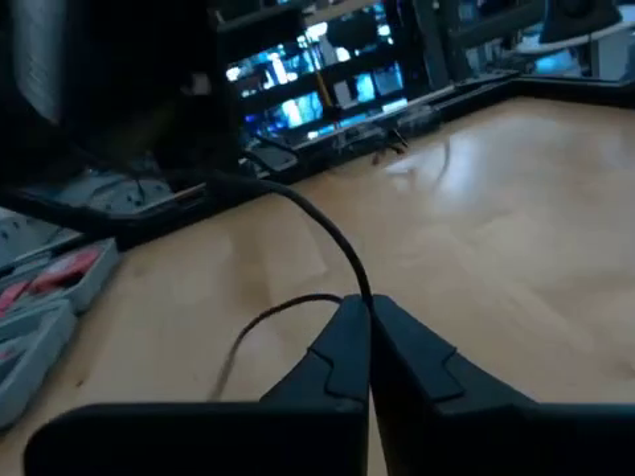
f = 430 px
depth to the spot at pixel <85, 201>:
50.7cm
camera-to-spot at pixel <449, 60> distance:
223.0cm
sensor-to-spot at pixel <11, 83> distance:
13.8cm
